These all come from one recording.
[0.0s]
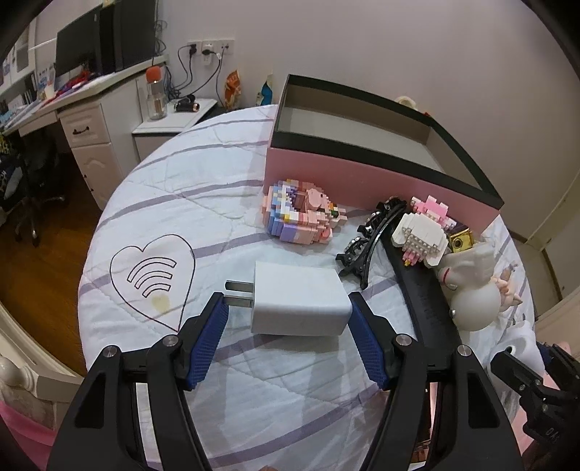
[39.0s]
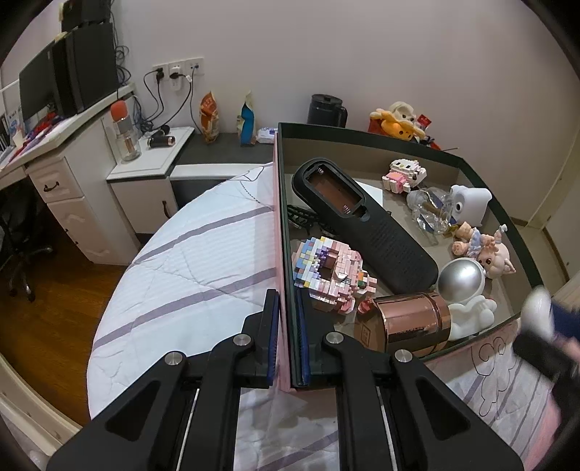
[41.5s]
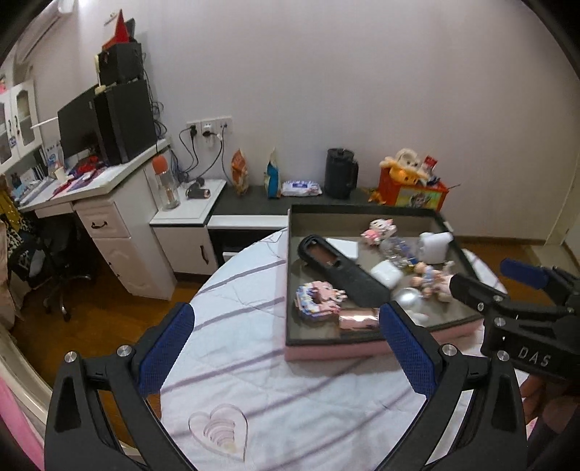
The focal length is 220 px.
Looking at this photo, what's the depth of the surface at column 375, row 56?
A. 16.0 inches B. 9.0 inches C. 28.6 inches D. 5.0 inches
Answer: C
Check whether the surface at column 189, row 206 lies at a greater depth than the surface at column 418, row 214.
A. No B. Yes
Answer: B
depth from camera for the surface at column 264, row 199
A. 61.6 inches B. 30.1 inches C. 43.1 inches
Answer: C
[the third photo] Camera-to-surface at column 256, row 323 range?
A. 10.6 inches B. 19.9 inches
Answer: A
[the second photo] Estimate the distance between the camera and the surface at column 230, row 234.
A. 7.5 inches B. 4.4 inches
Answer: A
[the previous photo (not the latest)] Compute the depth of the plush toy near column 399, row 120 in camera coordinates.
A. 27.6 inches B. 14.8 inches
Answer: A
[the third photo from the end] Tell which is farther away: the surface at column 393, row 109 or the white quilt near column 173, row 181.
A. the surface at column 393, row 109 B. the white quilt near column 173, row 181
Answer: A
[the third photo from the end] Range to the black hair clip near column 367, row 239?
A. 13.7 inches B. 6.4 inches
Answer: B
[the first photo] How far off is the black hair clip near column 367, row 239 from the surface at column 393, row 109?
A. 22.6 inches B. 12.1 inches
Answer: B
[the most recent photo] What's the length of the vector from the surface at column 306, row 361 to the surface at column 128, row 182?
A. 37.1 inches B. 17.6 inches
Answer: A
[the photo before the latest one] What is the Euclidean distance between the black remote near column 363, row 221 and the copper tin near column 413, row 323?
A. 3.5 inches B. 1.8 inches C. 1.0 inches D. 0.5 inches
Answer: A
